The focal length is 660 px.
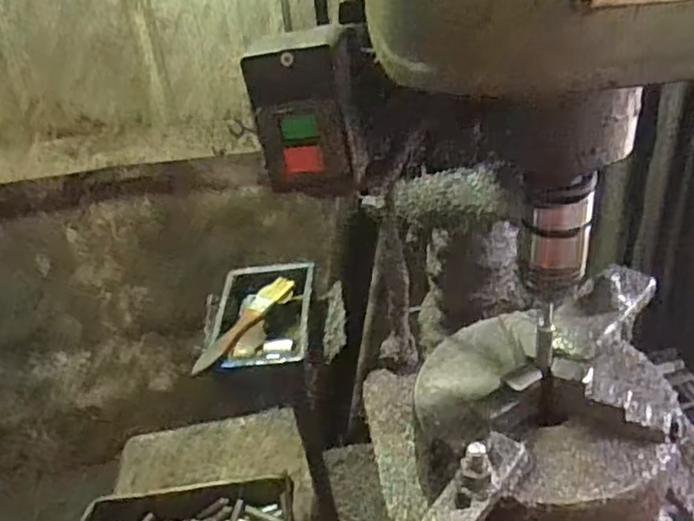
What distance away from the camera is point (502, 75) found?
0.905 ft

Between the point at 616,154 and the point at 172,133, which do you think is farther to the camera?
the point at 172,133

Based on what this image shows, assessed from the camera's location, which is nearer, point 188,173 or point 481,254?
point 481,254

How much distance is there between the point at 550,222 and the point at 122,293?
51.90 inches

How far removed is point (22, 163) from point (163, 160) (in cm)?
26.2

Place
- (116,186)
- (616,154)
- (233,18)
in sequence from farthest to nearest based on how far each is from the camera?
(116,186)
(233,18)
(616,154)

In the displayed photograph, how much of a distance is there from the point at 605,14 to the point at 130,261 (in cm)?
138.6

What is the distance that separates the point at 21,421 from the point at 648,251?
5.083 feet

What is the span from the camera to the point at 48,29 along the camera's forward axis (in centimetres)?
114.2

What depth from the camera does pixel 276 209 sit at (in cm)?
140.6

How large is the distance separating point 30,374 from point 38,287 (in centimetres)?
27.3

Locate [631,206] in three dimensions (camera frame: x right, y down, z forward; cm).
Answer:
(56.1, -10.6, 130.0)

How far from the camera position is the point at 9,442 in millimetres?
1717

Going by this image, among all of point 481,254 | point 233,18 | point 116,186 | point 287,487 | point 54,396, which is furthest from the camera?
point 54,396

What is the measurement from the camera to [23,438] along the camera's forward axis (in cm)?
172.5

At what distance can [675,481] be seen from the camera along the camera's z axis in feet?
1.734

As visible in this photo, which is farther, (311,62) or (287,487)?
(287,487)

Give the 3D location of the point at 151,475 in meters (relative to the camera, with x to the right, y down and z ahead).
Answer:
(-0.320, 0.351, 1.079)

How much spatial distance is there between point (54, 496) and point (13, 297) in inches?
25.11

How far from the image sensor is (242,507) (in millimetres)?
890

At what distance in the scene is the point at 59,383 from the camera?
165.8cm

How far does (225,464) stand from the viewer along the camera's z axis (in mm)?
1070

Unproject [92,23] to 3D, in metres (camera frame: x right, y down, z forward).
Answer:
(-0.444, -0.413, 1.152)
